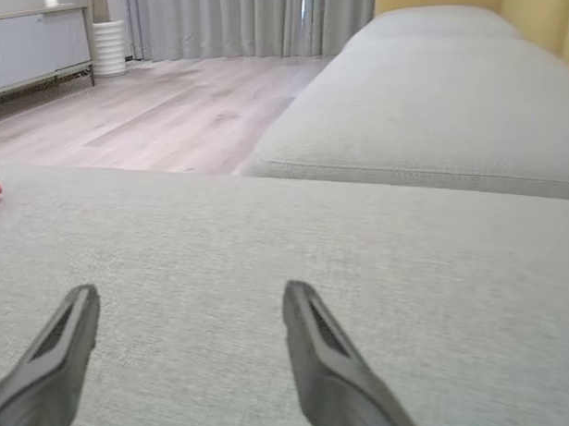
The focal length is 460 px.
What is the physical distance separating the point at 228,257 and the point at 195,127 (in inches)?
70.64

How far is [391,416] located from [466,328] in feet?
0.657

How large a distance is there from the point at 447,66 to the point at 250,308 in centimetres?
91.3

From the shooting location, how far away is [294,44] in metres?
3.727

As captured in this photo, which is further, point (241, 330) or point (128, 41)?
point (128, 41)

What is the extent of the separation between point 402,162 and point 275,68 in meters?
2.798

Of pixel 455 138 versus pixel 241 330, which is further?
pixel 455 138

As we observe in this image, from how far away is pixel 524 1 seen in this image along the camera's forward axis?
1982mm

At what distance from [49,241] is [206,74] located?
304.0 centimetres

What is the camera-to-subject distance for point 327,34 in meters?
3.662

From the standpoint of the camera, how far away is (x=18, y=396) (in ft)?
0.215

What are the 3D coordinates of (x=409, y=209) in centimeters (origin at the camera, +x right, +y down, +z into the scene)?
(9.6, -0.2, 39.1)

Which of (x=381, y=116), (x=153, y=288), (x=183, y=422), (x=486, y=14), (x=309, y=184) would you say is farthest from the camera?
(x=486, y=14)

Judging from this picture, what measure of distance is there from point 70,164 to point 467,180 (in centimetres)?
146.8

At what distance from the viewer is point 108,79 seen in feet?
10.528

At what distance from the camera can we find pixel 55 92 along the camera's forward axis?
9.371 feet

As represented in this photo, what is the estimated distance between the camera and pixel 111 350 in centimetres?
22.8

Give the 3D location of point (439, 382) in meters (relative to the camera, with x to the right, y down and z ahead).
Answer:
(0.070, 0.078, 0.221)

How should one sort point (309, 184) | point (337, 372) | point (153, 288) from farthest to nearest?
point (309, 184), point (153, 288), point (337, 372)

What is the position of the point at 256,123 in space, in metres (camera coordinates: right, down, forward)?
(-0.129, -0.393, 2.078)

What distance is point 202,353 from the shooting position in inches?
9.01

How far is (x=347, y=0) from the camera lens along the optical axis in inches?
139.39

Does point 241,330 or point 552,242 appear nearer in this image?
point 241,330
